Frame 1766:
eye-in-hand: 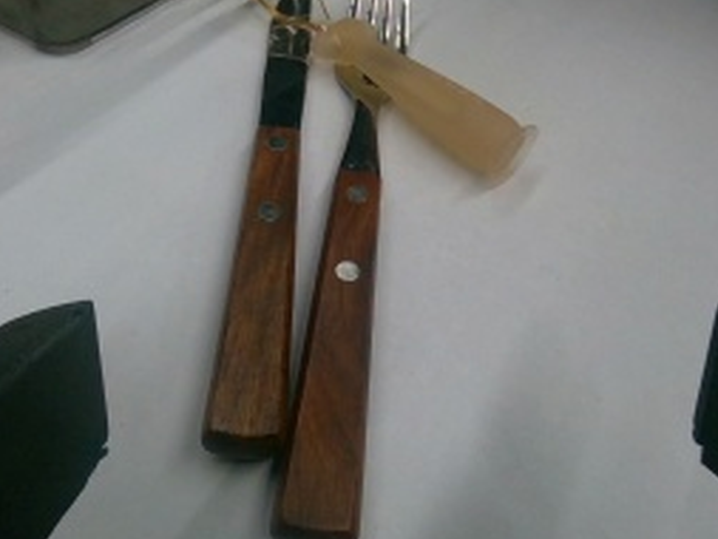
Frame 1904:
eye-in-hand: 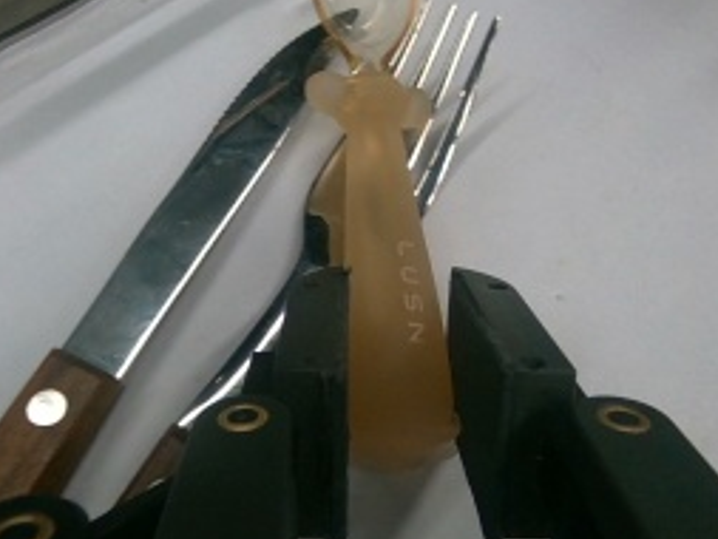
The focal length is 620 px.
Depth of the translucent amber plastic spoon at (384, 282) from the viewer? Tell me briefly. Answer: Approximately 9.1 centimetres.
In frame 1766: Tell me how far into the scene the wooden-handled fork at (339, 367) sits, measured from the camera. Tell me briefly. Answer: Roughly 13.1 centimetres.
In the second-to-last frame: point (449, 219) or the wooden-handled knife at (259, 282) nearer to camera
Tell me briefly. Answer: The wooden-handled knife at (259, 282) is in front.
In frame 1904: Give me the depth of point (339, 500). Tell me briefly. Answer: Roughly 7.4 centimetres from the viewpoint.
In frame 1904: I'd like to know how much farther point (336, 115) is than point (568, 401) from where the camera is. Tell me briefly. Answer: Depth difference is 5.5 centimetres.
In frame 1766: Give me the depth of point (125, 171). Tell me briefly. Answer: Its depth is about 17.3 centimetres.
